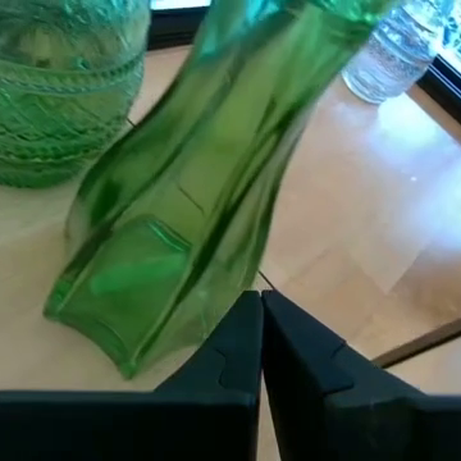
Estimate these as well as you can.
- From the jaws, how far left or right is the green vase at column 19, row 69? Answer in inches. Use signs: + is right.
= -2.5
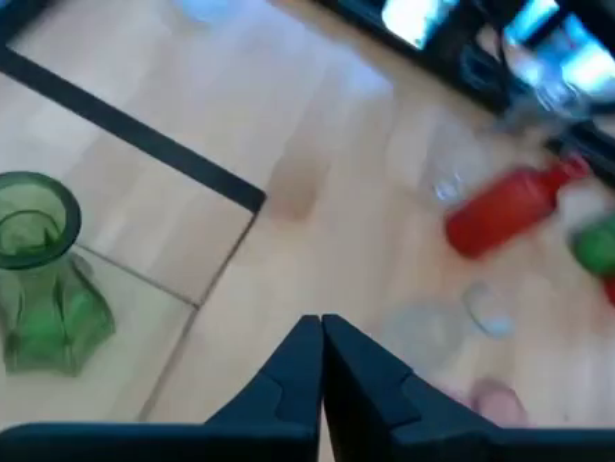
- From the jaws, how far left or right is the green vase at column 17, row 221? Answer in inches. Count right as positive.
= -4.0
